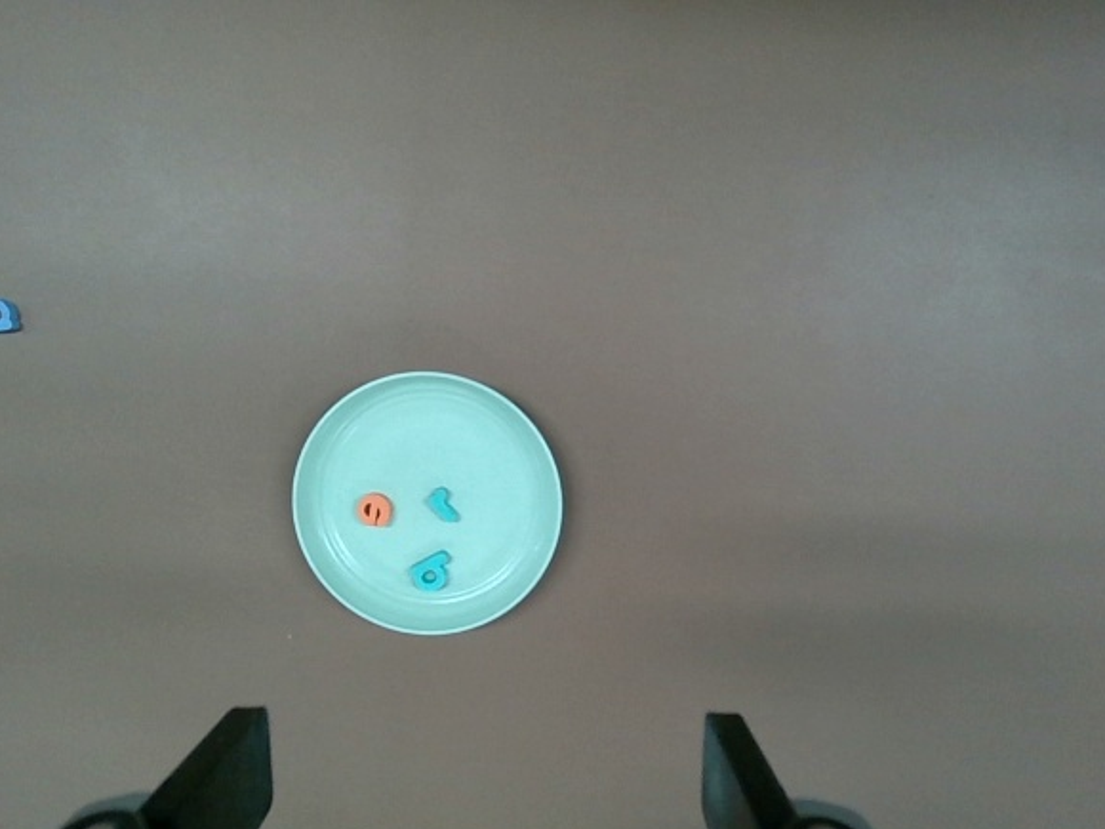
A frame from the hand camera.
the plate depth from viewpoint - 56.1 centimetres
width of the plate - 19.7 centimetres
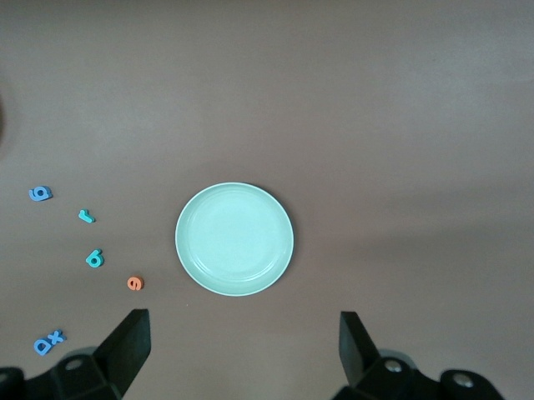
the blue plate depth from viewpoint - 55.9 centimetres
width of the blue plate - 19.8 centimetres
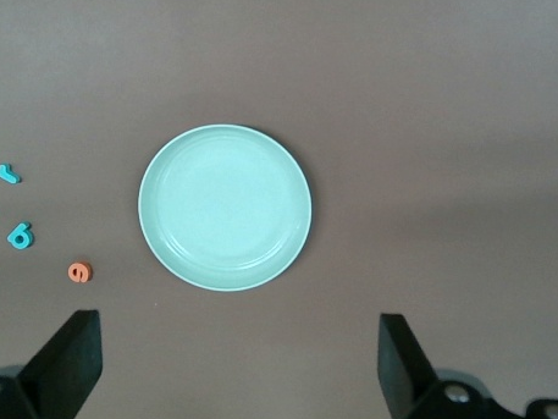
the green plate depth from viewpoint - 55.8 centimetres
width of the green plate - 19.8 centimetres
